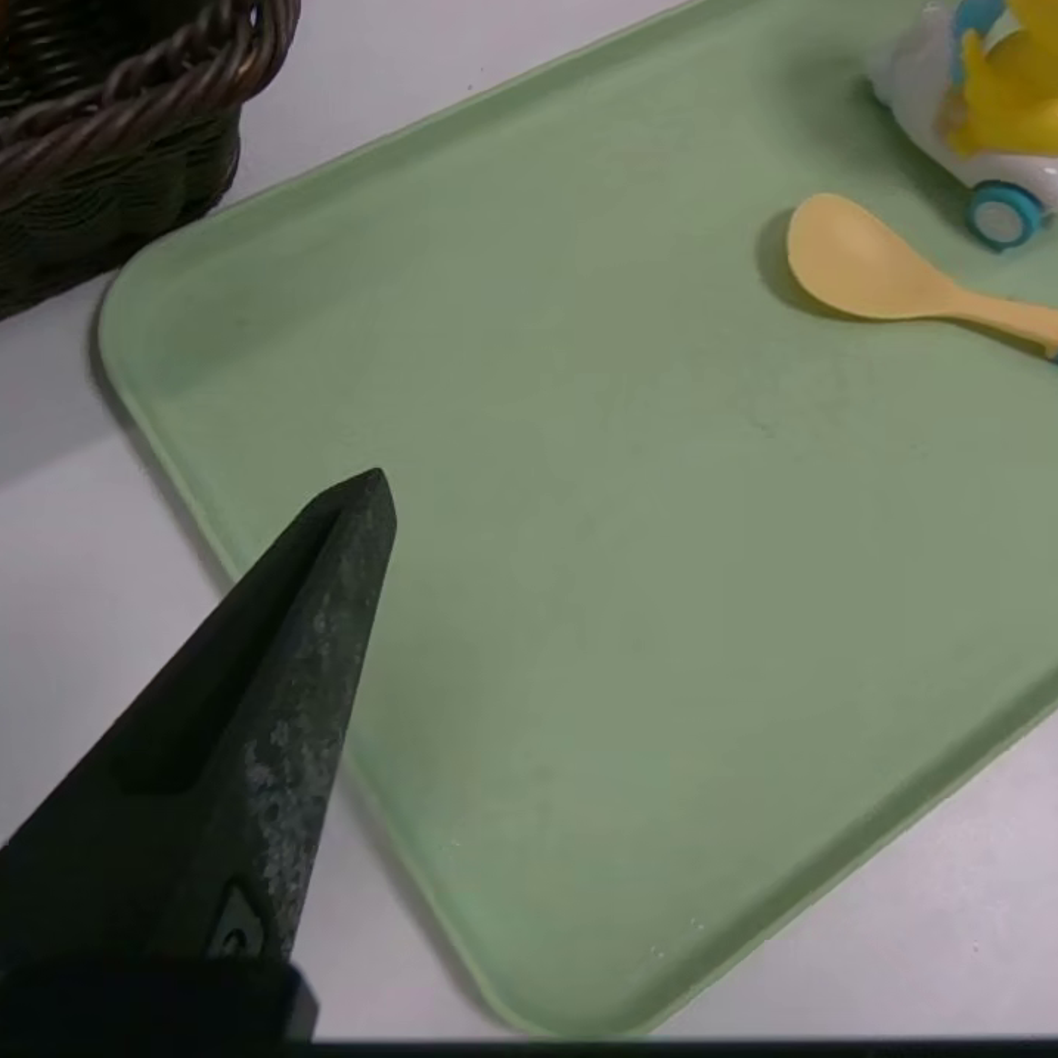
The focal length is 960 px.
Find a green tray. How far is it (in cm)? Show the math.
Location: (751, 598)
Edges: (558, 62), (987, 759)
Span in the image = √((987 − 558)² + (759 − 62)²) = 818 px
Actual span ≈ 27.2 cm
Depth = focal length × actual span / span in the image = 960 × 27.2 / 818 = 31.9 cm
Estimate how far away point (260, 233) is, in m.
0.300
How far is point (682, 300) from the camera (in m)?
0.320
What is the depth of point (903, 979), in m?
0.278
